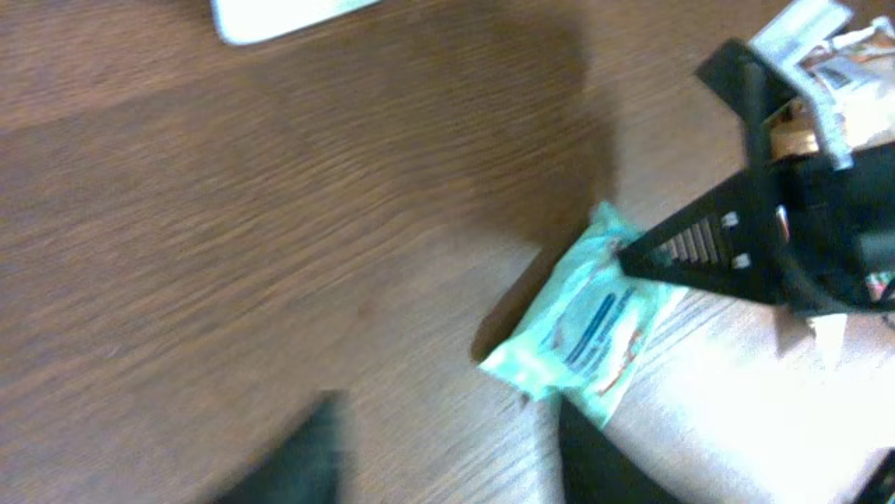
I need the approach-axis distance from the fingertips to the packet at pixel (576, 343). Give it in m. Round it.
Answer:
About 0.14m.
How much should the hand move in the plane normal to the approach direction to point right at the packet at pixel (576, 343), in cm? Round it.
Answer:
Move the gripper 7cm right and 9cm down.
